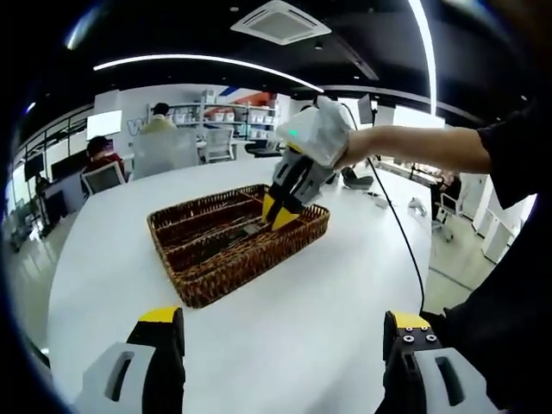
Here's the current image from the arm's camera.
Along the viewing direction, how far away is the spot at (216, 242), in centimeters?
30.2 centimeters
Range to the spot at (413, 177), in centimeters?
212.3 centimeters
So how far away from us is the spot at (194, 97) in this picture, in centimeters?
340.9 centimeters
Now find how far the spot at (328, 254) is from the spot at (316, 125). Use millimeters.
247 millimeters
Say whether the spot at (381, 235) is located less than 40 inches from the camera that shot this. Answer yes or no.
yes
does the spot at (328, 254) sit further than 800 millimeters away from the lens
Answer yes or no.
no
